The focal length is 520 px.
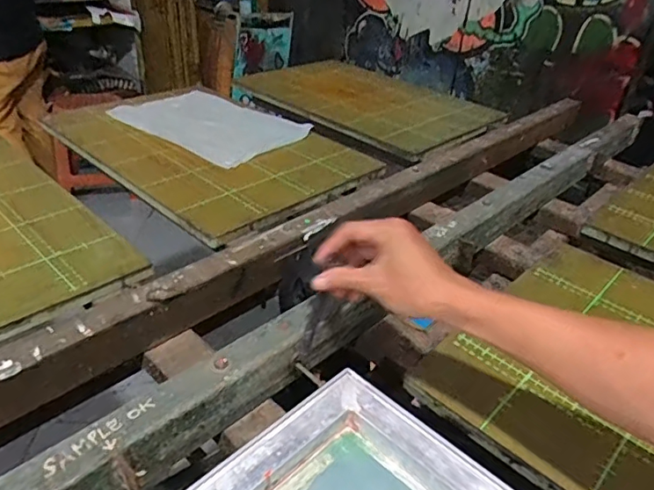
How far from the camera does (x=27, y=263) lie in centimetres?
64.7

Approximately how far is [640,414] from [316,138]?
78.1cm

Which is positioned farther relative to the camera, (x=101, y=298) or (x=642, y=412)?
(x=101, y=298)

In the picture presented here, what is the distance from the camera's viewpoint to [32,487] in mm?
372

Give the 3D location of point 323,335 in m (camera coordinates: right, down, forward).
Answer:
(-0.004, 0.096, 0.552)

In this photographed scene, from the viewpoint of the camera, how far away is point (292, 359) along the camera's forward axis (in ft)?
1.708

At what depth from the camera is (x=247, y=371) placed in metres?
0.483

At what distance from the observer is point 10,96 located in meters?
2.154

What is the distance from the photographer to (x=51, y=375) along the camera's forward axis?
49.0 cm

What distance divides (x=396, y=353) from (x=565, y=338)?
23.3 centimetres

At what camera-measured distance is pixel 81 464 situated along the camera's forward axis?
0.392 metres

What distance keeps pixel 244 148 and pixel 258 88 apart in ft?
1.354

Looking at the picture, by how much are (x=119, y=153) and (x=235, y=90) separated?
1.698ft

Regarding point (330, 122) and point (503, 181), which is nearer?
point (503, 181)

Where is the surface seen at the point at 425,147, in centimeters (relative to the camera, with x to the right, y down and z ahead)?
(19.8, -19.6, 105.7)

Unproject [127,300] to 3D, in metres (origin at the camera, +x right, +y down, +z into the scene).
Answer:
(-0.209, 0.058, 0.548)

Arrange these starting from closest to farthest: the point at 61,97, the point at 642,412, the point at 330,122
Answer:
the point at 642,412 < the point at 330,122 < the point at 61,97

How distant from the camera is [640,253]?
2.655 ft

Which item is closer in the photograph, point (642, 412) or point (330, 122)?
point (642, 412)

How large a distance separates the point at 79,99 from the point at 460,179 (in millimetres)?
2144

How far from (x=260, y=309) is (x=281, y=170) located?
0.258m

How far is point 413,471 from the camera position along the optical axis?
1.456 ft

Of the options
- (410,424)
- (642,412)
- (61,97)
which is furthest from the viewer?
(61,97)
